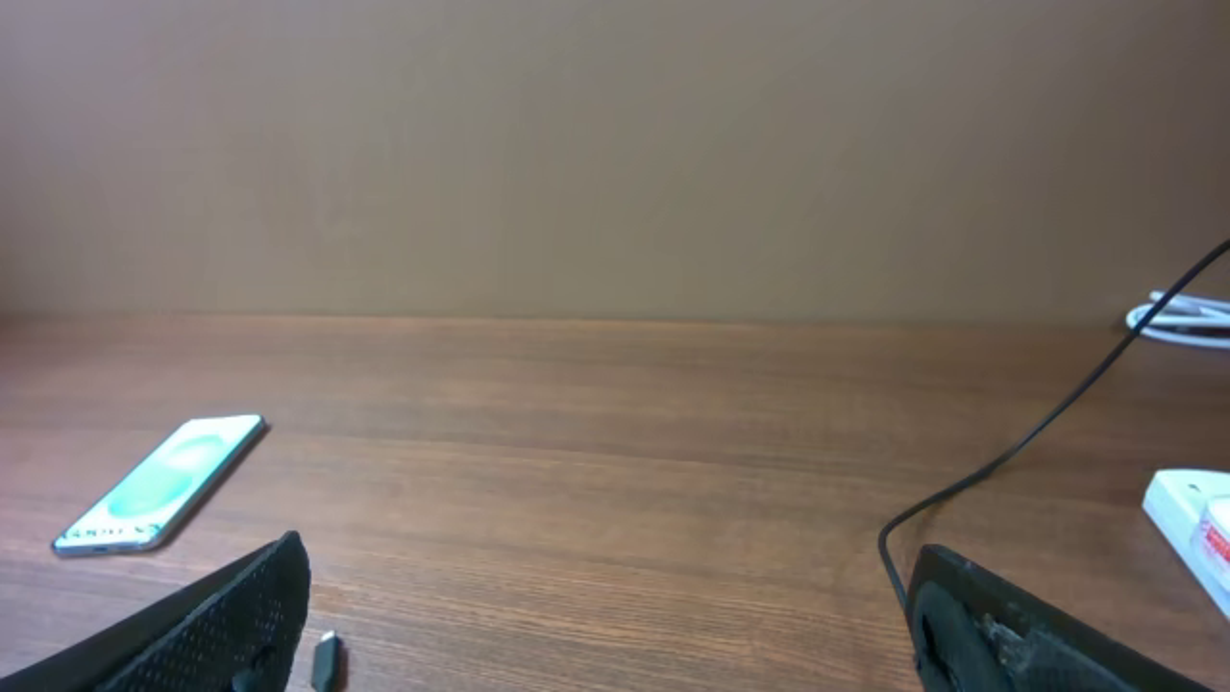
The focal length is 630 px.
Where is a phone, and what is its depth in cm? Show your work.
Location: (129, 521)
Edge pixels: (95, 553), (246, 416)
Size in the image = √((246 − 95)² + (553 − 416)²) = 204 px
Actual size ≈ 13.9 cm
Depth = focal length × actual size ÷ size in the image = 630 × 13.9 ÷ 204 = 42.9 cm
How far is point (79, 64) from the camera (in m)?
0.65
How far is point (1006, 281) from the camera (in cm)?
54.9
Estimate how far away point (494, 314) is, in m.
0.68
